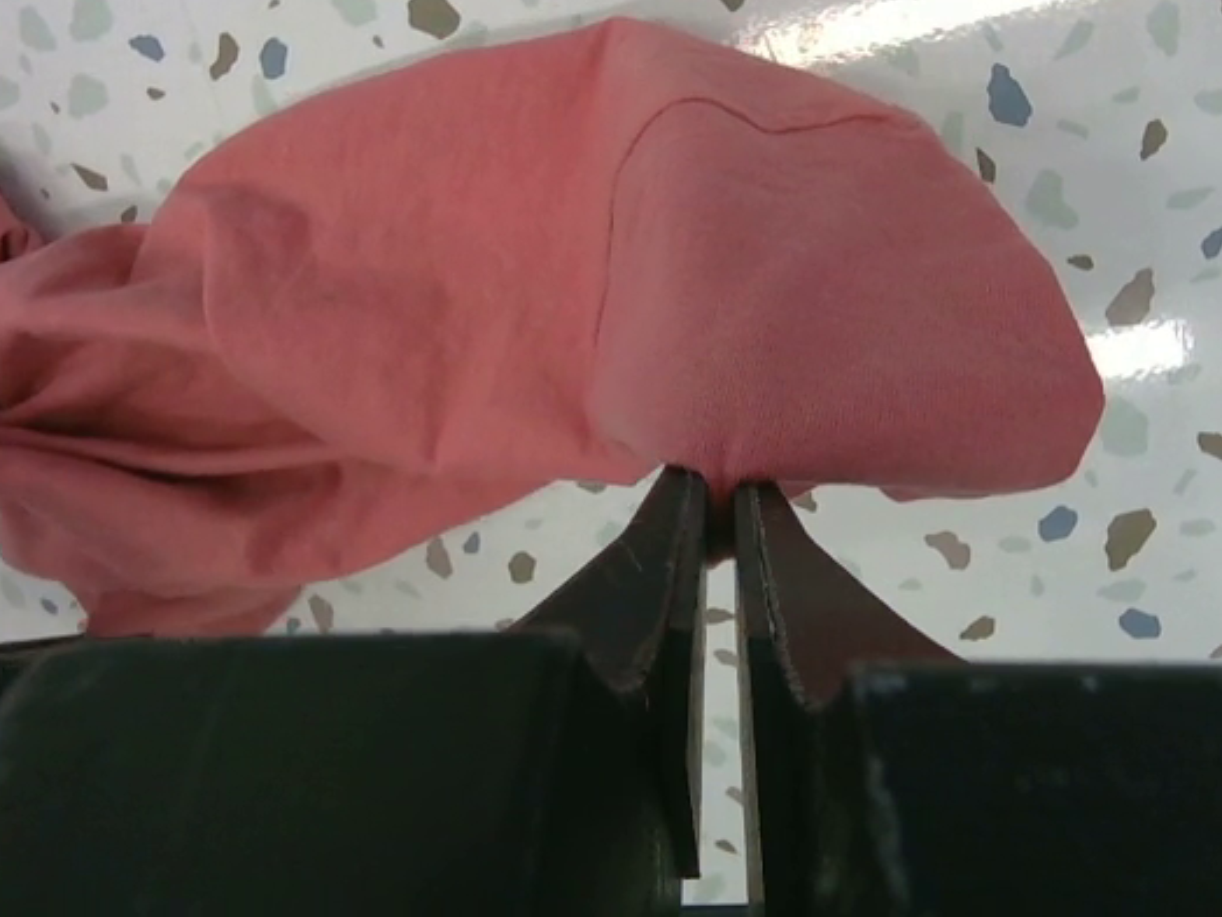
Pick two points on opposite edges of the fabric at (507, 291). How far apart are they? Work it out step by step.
Real size ≈ 15.9 cm
Opposite edges: (464, 53), (542, 485)
Size in the image = √((542 - 464)² + (485 - 53)²) = 439 px
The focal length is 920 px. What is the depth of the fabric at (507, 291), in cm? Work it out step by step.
Distance from the camera = focal length × real size / size in the image = 920 × 15.9 / 439 = 33.3 cm
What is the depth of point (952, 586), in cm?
36.0
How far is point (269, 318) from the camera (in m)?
0.327
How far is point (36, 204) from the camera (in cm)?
39.7
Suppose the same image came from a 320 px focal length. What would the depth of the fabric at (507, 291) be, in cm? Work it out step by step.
Distance from the camera = focal length × real size / size in the image = 320 × 15.9 / 439 = 11.6 cm
